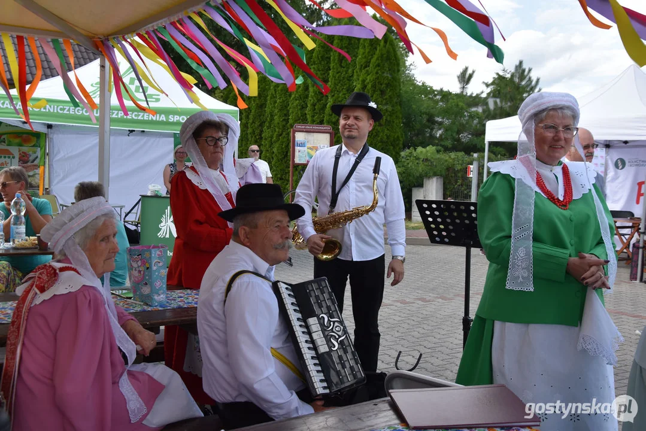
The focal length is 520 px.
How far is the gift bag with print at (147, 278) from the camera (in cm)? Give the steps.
Edge pixels: (151, 245), (151, 306)
Real span ≈ 35.2 cm
Span in the image = 306 - 245 = 61 px
Depth = focal length · real span / span in the image = 520 · 35.2 / 61 = 300.1 cm
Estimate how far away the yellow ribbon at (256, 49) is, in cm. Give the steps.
Edge pixels: (244, 41), (271, 61)
Real span ≈ 25.9 cm
Span in the image = √((271 - 244)² + (61 - 41)²) = 34 px
Depth = focal length · real span / span in the image = 520 · 25.9 / 34 = 396.1 cm
